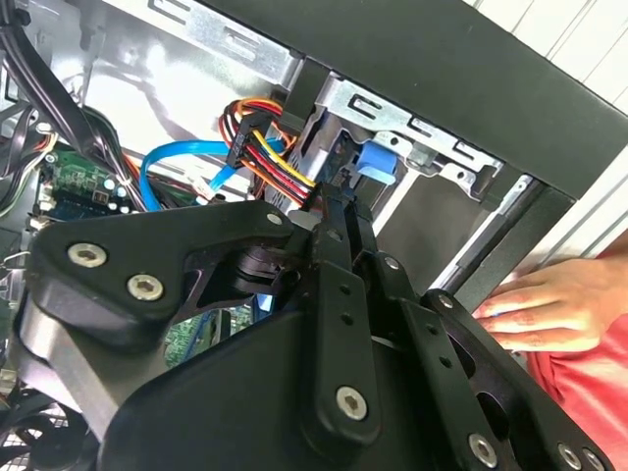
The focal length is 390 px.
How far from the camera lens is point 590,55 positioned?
31.1cm

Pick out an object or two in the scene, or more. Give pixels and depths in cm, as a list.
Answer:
- case [472, 59]: 12.9 cm

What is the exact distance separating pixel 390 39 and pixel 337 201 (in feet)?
0.186

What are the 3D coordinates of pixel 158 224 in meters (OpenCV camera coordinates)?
(-0.034, -0.002, 0.085)

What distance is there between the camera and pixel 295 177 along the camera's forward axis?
0.522ft

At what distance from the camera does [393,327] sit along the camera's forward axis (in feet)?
0.331

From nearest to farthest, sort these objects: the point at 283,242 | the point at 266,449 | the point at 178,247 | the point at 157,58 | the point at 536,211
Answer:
1. the point at 266,449
2. the point at 178,247
3. the point at 283,242
4. the point at 536,211
5. the point at 157,58

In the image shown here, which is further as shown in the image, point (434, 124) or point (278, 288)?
point (434, 124)

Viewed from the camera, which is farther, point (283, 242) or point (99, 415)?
point (283, 242)

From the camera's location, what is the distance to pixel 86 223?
0.075 m

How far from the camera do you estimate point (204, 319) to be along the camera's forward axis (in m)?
0.379

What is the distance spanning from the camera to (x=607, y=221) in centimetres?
40.9

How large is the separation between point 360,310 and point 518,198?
4.62 inches

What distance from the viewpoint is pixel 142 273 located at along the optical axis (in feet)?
0.236

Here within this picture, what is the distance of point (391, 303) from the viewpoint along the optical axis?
0.105 meters

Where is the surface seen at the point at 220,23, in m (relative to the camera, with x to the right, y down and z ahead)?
(-0.028, -0.064, 0.117)

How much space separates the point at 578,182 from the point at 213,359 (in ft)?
0.537

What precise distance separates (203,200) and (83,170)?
0.342 feet
